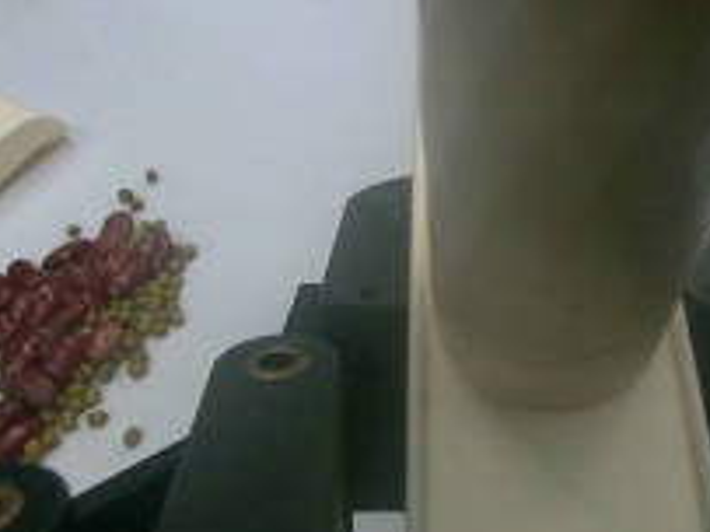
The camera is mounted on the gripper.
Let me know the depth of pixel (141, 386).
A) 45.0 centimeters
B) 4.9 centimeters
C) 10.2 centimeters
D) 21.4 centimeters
D
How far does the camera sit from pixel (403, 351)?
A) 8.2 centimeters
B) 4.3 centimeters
A
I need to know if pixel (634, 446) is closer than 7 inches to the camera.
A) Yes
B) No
A
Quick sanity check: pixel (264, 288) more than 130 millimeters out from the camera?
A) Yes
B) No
A
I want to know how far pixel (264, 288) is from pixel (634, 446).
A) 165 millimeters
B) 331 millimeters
A
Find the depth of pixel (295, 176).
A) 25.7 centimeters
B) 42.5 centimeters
A
